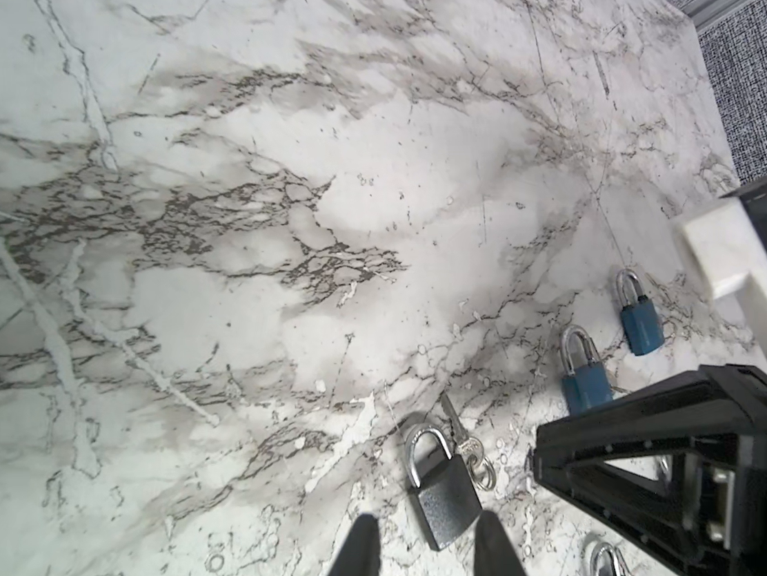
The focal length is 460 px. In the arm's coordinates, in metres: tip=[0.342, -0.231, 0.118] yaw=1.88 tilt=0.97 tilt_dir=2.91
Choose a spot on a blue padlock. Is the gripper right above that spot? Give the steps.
Blue padlock: pixel (589, 382)
Spot straight below the gripper: (246, 494)
Gap right in the image ≈ 0.207 m
Gap up in the image ≈ 0.049 m
Image right, in the arm's axes = (cos(yaw), sin(yaw)) = (cos(1.88), sin(1.88)) = (-0.304, 0.953)
Image up, in the arm's axes = (-sin(yaw), cos(yaw)) = (-0.953, -0.304)
Move = gap right × image right + gap up × image up = 0.207 × (-0.304, 0.953) + 0.049 × (-0.953, -0.304) = (-0.110, 0.182) m
Target = tip + move = (0.342, -0.231) + (-0.110, 0.182) = (0.232, -0.049) m
Length of the move = √((-0.110)² + 0.182²) = 0.213 m
Lined up (within 0.02 m)? 0.213 ≥ 0.02, so no
